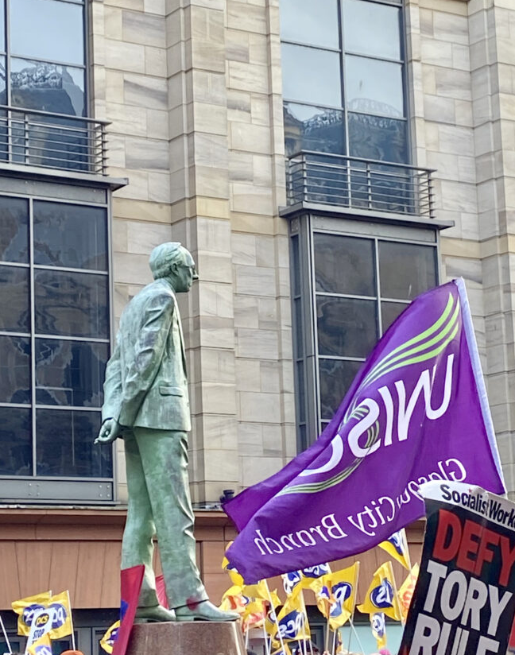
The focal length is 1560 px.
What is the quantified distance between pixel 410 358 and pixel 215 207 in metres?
18.9

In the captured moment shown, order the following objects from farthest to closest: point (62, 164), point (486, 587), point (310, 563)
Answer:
point (62, 164) > point (310, 563) > point (486, 587)

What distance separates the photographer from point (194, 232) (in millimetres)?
27955

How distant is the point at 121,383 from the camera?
36.0 feet

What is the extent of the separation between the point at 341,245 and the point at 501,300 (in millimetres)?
3763

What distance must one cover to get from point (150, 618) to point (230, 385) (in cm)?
1718

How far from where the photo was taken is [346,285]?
95.9ft

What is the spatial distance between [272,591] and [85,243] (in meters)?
6.90

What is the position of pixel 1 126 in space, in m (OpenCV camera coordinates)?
(-4.41, -3.46, 26.99)

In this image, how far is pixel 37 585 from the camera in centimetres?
2504

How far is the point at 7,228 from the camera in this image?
1032 inches

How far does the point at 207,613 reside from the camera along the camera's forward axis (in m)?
10.7

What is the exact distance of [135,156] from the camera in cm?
2843

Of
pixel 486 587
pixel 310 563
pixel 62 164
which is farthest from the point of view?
pixel 62 164

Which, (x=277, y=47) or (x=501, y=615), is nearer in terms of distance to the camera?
(x=501, y=615)

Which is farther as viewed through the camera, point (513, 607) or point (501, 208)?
point (501, 208)

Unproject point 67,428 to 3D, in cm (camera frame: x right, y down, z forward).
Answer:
(-320, 169, 2617)

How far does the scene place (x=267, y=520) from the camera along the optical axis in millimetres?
9222

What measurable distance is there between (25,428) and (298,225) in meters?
6.73

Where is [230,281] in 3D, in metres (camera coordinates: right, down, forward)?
(-0.48, -0.82, 28.21)

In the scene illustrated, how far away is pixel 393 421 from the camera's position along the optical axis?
371 inches

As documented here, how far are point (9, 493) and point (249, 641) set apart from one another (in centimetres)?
587
